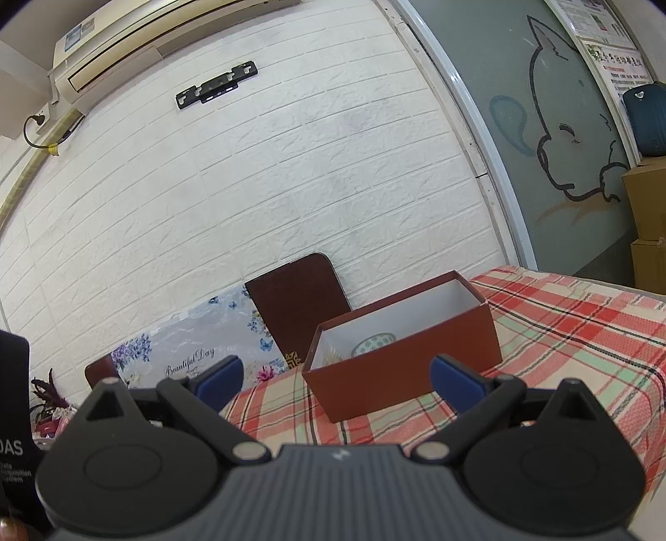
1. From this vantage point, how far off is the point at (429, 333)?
The point at (429, 333) sits 38.5 cm from the camera.
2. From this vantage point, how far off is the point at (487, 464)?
The point at (487, 464) sits 4.8 cm from the camera.
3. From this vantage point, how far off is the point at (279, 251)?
The point at (279, 251) sits 73.0 cm from the camera.
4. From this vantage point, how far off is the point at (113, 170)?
The point at (113, 170) sits 64.0 cm from the camera.
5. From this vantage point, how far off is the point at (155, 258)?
The point at (155, 258) sits 69.0 cm from the camera.
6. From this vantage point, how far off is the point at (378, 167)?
The point at (378, 167) sits 73.5 cm from the camera.
